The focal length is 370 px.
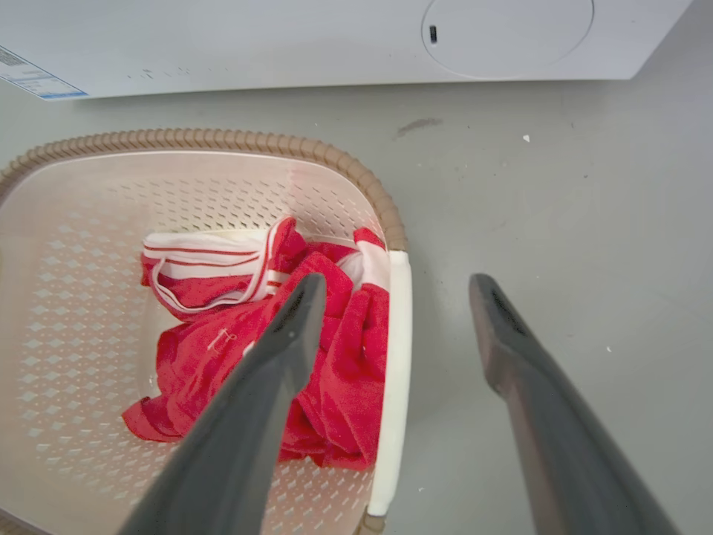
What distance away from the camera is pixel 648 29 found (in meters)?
0.234

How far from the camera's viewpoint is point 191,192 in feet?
0.999

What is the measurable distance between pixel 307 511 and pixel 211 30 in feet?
1.203

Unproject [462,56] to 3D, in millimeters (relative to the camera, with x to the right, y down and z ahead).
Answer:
(89, -178, 298)

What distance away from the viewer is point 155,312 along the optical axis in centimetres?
37.8

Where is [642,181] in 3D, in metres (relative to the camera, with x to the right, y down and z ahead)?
(0.241, -0.073, 0.283)

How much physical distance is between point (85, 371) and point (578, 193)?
458 mm

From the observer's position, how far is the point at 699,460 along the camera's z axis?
0.834 feet

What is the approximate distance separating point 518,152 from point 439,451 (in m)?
0.270

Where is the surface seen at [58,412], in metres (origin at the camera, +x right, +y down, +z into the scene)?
(-0.240, 0.116, 0.308)

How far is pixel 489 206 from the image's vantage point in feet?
1.037

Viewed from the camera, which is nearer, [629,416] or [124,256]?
[629,416]

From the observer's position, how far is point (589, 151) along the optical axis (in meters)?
0.298

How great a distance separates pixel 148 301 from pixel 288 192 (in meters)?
0.213

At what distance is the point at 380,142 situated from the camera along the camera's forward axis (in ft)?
1.150

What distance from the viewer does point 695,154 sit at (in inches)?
10.78

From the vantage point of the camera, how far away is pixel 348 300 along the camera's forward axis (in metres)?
0.268

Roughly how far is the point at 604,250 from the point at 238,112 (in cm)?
38.3

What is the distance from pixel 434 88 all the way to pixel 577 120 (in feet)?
0.439
